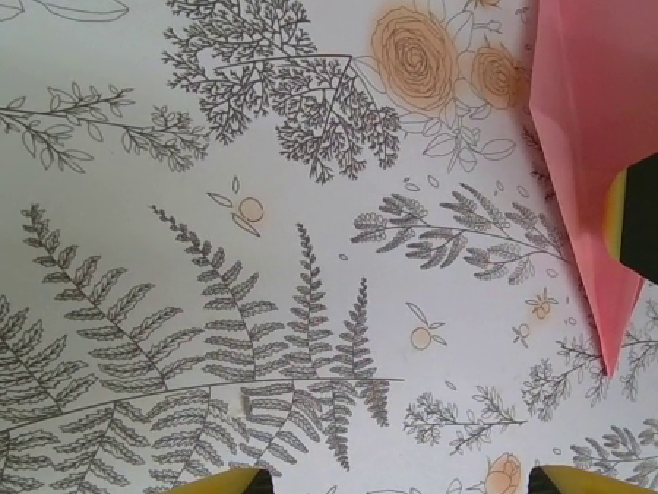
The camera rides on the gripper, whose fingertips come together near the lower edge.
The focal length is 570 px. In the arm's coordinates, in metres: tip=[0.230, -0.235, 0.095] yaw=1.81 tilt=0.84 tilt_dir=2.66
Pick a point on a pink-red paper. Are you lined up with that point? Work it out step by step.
Pink-red paper: at (628, 0)
Going straight down, the gripper lands at: (229, 441)
Gap right in the picture ~ 0.158 m
Gap up in the picture ~ 0.175 m
Picture right, in the arm's axes = (cos(yaw), sin(yaw)) = (cos(1.81), sin(1.81)) = (-0.237, 0.972)
Picture up, in the arm's axes = (-sin(yaw), cos(yaw)) = (-0.972, -0.237)
Move = gap right * picture right + gap up * picture up = 0.158 * (-0.237, 0.972) + 0.175 * (-0.972, -0.237) = (-0.208, 0.112) m
Target = tip + move = (0.230, -0.235) + (-0.208, 0.112) = (0.022, -0.123) m
Distance to move = sqrt((-0.208)**2 + 0.112**2) = 0.236 m
Lined up (within 0.02 m)? 0.236 >= 0.02, so no
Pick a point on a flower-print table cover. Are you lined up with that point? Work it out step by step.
Flower-print table cover: at (237, 212)
Going straight down, the gripper lands at: (229, 441)
Gap right in the picture ~ 0.001 m
Gap up in the picture ~ 0.066 m
Picture right, in the arm's axes = (cos(yaw), sin(yaw)) = (cos(1.81), sin(1.81)) = (-0.237, 0.972)
Picture up, in the arm's axes = (-sin(yaw), cos(yaw)) = (-0.972, -0.237)
Move = gap right * picture right + gap up * picture up = 0.001 * (-0.237, 0.972) + 0.066 * (-0.972, -0.237) = (-0.064, -0.015) m
Target = tip + move = (0.230, -0.235) + (-0.064, -0.015) = (0.166, -0.250) m
Distance to move = sqrt((-0.064)**2 + (-0.015)**2) = 0.066 m
Lined up (within 0.02 m)? 0.066 >= 0.02, so no
